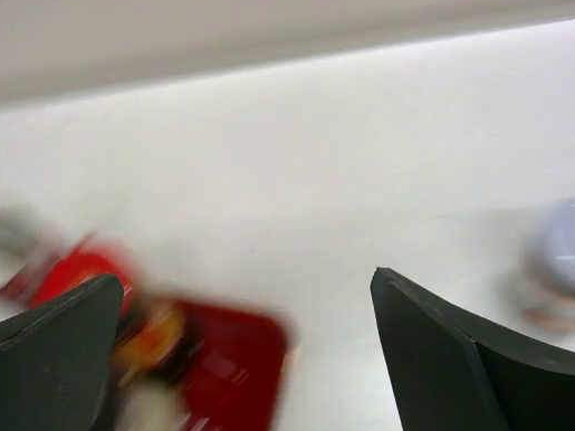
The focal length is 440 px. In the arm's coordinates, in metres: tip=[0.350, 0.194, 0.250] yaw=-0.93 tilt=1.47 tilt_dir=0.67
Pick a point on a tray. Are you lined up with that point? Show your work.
Tray: pixel (231, 384)
Going straight down, the gripper lands at: (332, 411)
Error right in the picture ~ -0.081 m
Error up in the picture ~ 0.025 m
Picture right, in the arm's axes = (cos(yaw), sin(yaw)) = (cos(-0.93), sin(-0.93)) = (0.598, -0.802)
Picture up, in the arm's axes = (-sin(yaw), cos(yaw)) = (0.802, 0.598)
Move = error right * picture right + error up * picture up = -0.081 * (0.598, -0.802) + 0.025 * (0.802, 0.598) = (-0.028, 0.080) m
New position = tip + move = (0.350, 0.194) + (-0.028, 0.080) = (0.322, 0.274) m
Length of the move = sqrt((-0.028)**2 + 0.080**2) = 0.085 m
Lined up (within 0.02 m)? 0.085 >= 0.02, so no
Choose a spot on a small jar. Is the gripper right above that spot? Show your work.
Small jar: pixel (564, 286)
Going straight down, the gripper lands at: (332, 411)
Error right in the picture ~ 0.158 m
Error up in the picture ~ 0.049 m
Picture right, in the arm's axes = (cos(yaw), sin(yaw)) = (cos(-0.93), sin(-0.93)) = (0.598, -0.802)
Picture up, in the arm's axes = (-sin(yaw), cos(yaw)) = (0.802, 0.598)
Move = error right * picture right + error up * picture up = 0.158 * (0.598, -0.802) + 0.049 * (0.802, 0.598) = (0.134, -0.097) m
New position = tip + move = (0.350, 0.194) + (0.134, -0.097) = (0.484, 0.097) m
Length of the move = sqrt(0.134**2 + (-0.097)**2) = 0.165 m
Lined up (within 0.02 m)? 0.165 >= 0.02, so no
